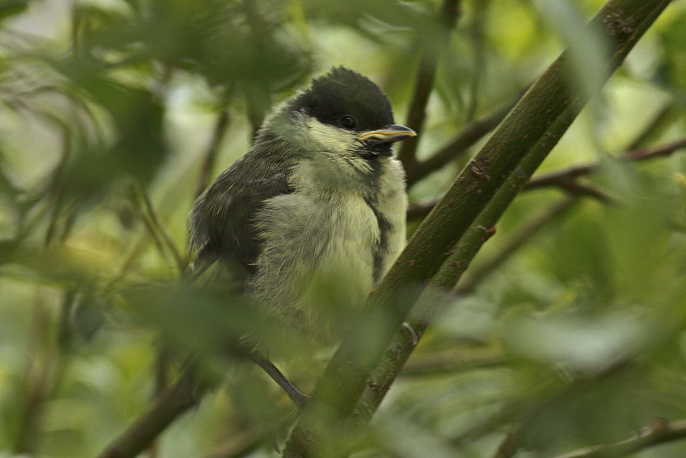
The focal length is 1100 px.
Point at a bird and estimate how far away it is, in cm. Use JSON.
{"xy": [309, 206], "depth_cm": 26.2}
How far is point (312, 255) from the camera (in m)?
0.257
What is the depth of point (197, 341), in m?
0.161
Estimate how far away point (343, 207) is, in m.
0.263
